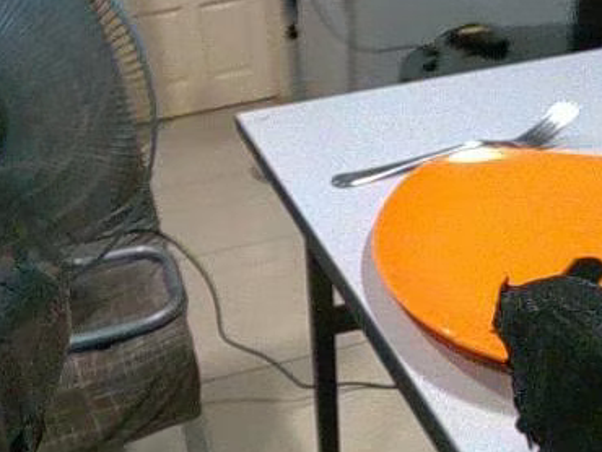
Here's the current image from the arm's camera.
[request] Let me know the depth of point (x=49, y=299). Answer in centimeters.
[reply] 8.8 cm.
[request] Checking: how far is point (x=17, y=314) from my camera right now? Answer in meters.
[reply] 0.078 m.
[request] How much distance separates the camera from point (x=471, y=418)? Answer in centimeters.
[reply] 26.6 cm.
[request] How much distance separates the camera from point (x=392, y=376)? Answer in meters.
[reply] 0.307 m.
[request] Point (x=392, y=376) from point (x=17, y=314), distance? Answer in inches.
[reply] 9.8 in.
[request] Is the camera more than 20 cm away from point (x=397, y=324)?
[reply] Yes.
